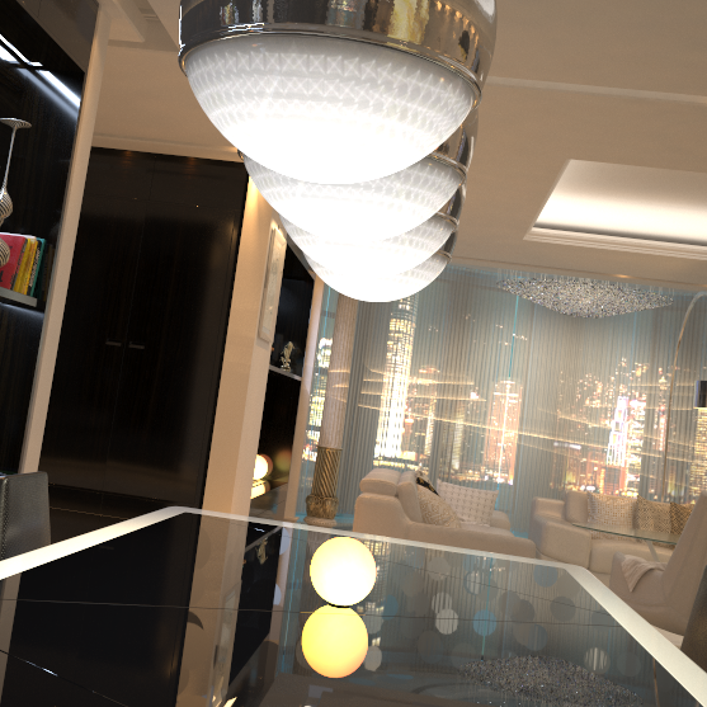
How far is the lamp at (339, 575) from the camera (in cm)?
214.1
